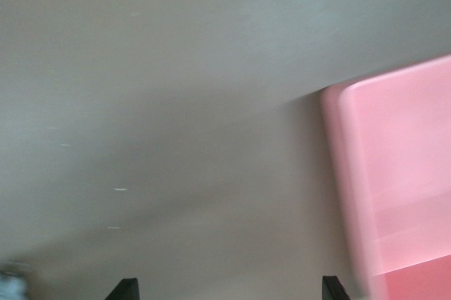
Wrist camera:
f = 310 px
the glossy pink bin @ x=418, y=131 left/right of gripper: Right.
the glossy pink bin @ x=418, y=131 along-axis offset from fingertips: 0.26 metres.
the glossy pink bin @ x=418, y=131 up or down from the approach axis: Up.
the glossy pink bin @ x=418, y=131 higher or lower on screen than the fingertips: Higher.
